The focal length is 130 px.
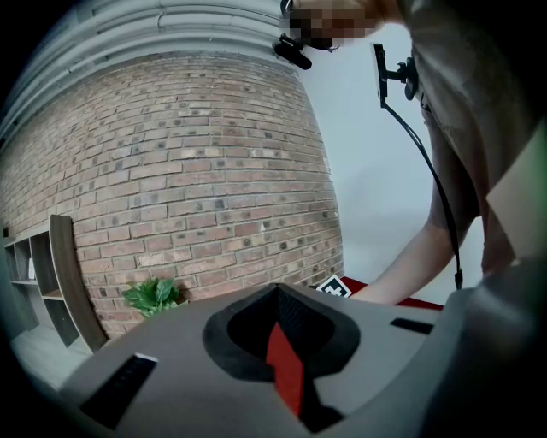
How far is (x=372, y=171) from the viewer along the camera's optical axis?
58.1cm

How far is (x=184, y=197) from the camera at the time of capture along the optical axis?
45.7 cm

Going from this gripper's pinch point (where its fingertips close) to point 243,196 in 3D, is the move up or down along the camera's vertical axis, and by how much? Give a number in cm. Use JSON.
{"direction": "up", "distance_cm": 15.8}

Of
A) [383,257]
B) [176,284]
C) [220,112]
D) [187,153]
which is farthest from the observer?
[383,257]

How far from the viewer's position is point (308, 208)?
2.305ft

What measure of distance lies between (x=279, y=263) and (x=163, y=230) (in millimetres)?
530

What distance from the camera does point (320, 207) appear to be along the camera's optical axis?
0.738m

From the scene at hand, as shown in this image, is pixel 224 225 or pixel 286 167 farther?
pixel 286 167

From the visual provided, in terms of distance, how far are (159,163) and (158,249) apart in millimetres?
352

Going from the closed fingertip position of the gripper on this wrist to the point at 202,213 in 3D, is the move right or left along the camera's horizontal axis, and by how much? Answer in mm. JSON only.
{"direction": "left", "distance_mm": 293}

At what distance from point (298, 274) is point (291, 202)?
15.10 inches

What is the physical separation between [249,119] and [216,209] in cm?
51.4

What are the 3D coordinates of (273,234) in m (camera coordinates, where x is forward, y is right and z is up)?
(0.606, 0.007, -0.071)

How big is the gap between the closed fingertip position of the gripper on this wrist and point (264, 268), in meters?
0.498

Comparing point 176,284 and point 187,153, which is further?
point 187,153

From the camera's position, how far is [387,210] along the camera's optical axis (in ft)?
1.781

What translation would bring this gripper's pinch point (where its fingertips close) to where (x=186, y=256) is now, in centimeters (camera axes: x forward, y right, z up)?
(33.6, -34.7, -9.1)

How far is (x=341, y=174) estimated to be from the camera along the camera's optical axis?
2.445 feet

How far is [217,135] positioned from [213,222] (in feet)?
1.347

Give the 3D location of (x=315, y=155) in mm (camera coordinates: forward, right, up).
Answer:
(756, 279, 417)

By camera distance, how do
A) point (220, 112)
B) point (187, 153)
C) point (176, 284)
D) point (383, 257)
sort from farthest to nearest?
point (383, 257) > point (220, 112) > point (187, 153) > point (176, 284)

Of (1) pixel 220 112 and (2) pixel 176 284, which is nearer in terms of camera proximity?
(2) pixel 176 284

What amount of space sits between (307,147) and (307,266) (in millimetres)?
716

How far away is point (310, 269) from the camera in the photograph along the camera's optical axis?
68.5 cm

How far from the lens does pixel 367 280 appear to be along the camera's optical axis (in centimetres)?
66.1

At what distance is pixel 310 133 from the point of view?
0.758 metres

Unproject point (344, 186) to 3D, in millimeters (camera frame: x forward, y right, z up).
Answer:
(744, 455, 216)
